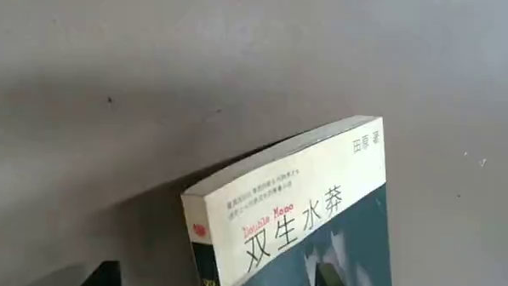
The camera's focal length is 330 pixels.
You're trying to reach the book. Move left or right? Right.
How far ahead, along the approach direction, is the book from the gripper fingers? 0.029 m.
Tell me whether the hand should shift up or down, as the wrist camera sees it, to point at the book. Up.
